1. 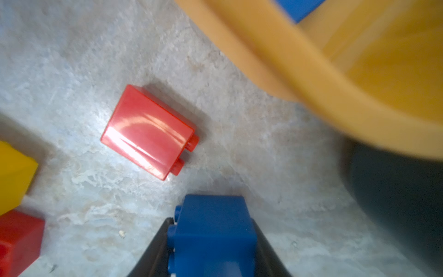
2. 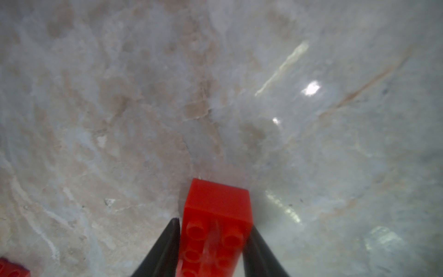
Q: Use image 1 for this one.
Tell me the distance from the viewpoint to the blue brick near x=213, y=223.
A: 3.1 inches
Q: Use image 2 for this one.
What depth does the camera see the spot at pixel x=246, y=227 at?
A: 2.8 inches
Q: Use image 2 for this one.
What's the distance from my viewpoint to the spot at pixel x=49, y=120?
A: 3.3 inches
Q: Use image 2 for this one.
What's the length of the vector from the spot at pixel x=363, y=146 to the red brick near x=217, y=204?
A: 2.7 inches
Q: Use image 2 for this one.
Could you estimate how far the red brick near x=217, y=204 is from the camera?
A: 2.9 inches
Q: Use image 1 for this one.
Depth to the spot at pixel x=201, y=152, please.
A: 3.8 inches
